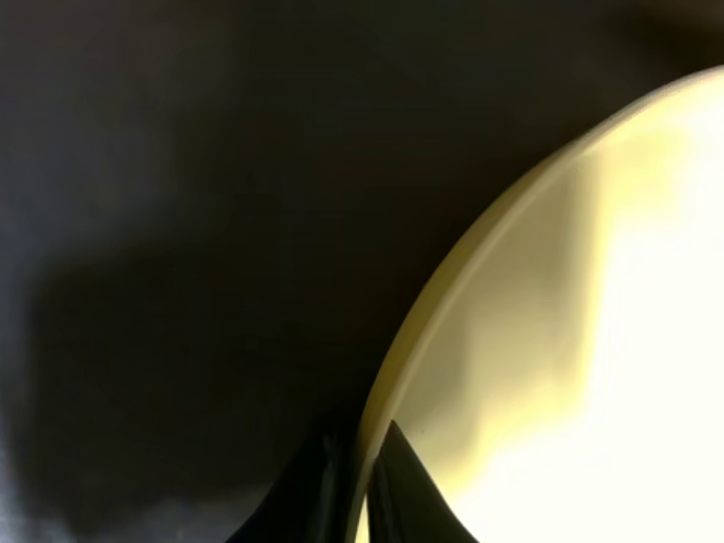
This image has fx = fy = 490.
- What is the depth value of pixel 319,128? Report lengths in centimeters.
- 8.4 cm
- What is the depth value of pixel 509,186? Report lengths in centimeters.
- 10.3 cm
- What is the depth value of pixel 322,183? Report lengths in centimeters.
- 8.7 cm
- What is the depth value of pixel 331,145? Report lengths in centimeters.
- 8.6 cm
